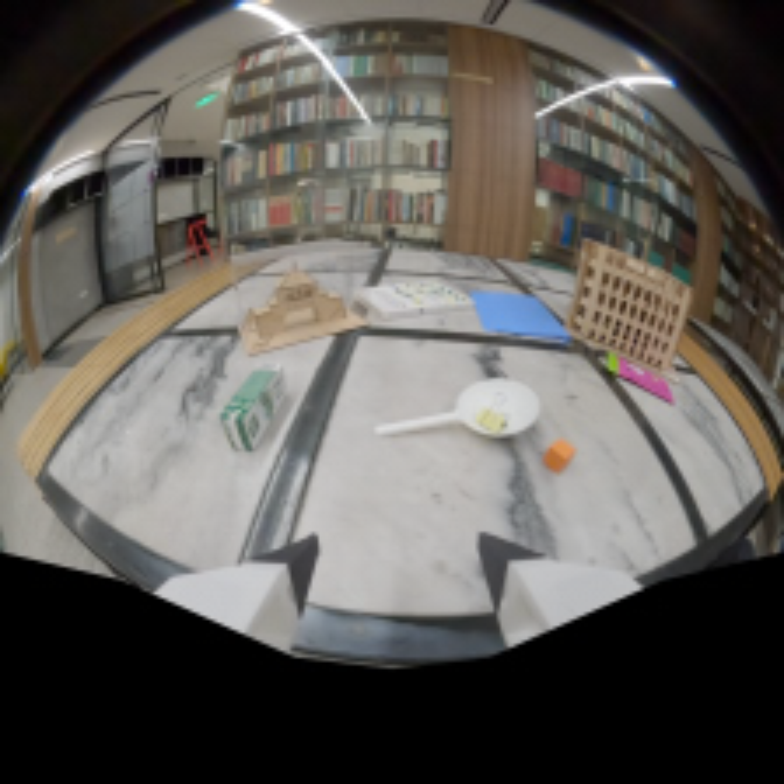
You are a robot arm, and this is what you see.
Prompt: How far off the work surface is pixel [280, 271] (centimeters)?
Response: around 14.0 centimeters

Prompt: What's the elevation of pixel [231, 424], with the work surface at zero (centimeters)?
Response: around 4.6 centimeters

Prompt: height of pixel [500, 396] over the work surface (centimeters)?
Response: around 2.7 centimeters

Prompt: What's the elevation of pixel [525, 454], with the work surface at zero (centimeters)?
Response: around 0.0 centimeters

